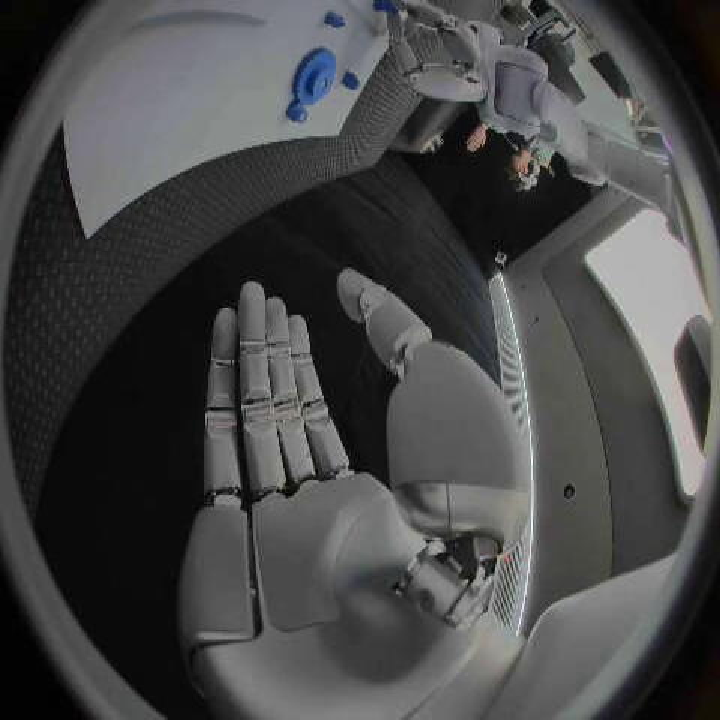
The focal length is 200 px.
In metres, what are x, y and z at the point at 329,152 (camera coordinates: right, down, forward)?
(-0.049, -0.332, 0.323)

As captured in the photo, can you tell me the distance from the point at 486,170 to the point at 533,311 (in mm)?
1590

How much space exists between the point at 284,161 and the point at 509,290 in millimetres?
3070

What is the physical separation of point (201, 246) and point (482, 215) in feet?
10.464

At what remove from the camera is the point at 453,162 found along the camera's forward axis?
1983 mm

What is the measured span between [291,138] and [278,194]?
9.6 centimetres

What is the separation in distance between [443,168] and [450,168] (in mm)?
103

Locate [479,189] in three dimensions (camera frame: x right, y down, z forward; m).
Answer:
(1.693, -1.834, 2.054)

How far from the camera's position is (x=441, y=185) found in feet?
7.139

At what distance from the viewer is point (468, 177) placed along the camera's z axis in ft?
6.638

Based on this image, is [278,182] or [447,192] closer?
[278,182]

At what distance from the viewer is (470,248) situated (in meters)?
2.474

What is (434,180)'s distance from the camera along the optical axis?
2.173 metres

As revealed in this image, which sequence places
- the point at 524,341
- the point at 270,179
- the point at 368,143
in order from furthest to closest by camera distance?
the point at 524,341 → the point at 368,143 → the point at 270,179

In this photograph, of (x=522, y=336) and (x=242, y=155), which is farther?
(x=522, y=336)

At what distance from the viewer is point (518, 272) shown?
218.3 cm

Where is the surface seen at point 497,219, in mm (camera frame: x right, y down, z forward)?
(2016, -1572, 2163)

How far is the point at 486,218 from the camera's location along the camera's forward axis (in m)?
2.205

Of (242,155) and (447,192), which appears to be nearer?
(242,155)

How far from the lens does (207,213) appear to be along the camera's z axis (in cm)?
17.7

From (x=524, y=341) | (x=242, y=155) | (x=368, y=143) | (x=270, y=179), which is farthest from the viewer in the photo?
(x=524, y=341)

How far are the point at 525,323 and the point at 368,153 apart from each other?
7.833ft

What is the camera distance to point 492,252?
2.397 meters
